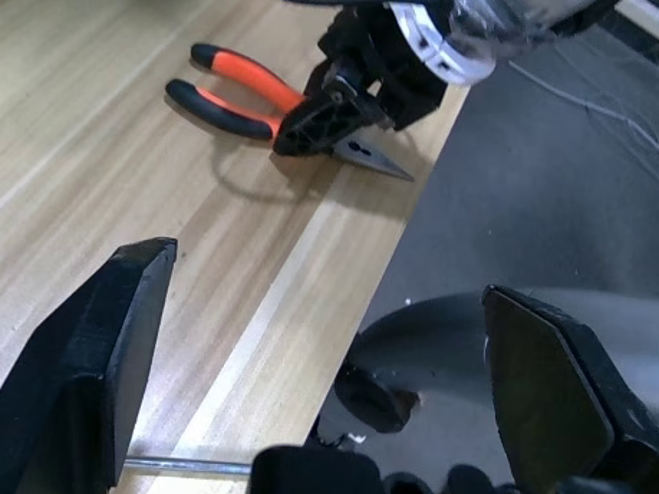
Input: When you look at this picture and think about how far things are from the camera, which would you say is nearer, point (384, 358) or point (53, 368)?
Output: Point (53, 368)
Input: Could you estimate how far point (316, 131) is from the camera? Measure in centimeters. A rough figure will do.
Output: Approximately 31 cm
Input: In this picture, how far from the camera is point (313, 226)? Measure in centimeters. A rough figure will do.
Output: Approximately 32 cm
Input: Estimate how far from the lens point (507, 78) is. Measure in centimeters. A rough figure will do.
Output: Approximately 142 cm
